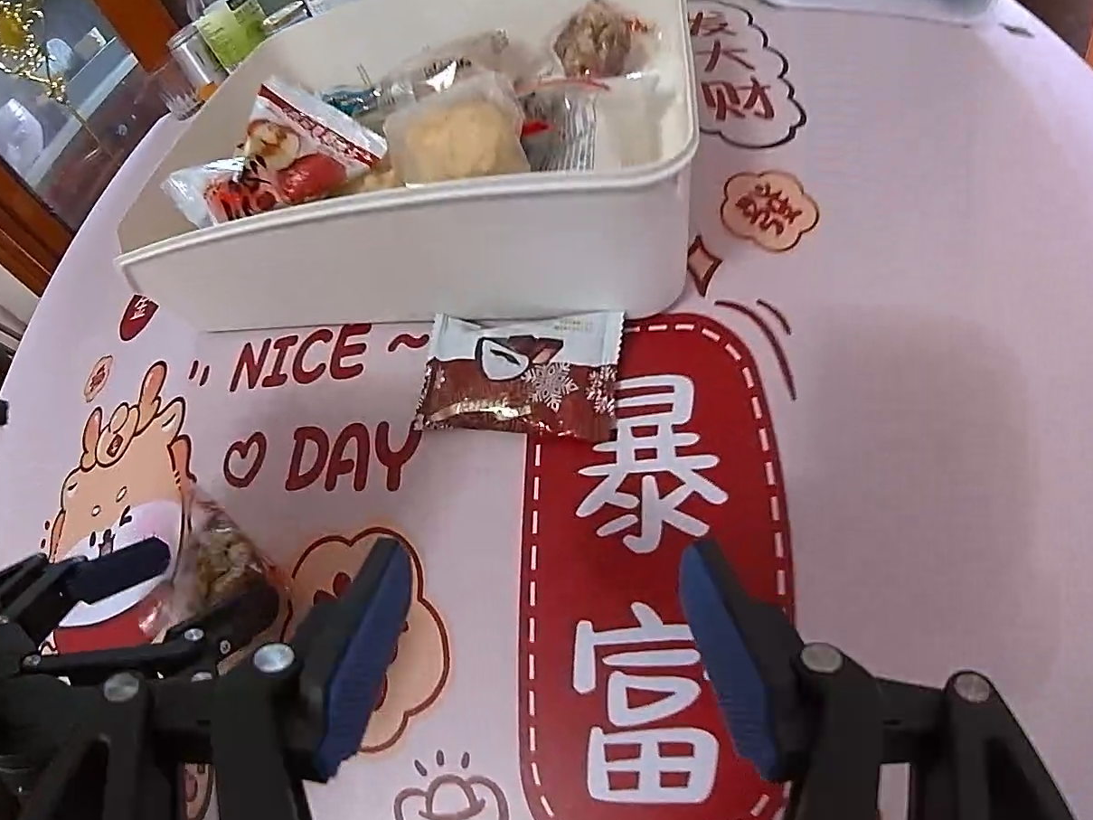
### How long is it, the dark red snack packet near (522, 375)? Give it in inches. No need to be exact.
Estimated 3 inches.

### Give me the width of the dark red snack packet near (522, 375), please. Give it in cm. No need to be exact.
About 4 centimetres.

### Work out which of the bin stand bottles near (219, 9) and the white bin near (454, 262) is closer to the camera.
The white bin sits closer.

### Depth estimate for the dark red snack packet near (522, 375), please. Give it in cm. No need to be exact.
Roughly 21 centimetres from the viewpoint.

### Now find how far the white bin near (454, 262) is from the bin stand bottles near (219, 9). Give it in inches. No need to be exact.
About 20 inches apart.

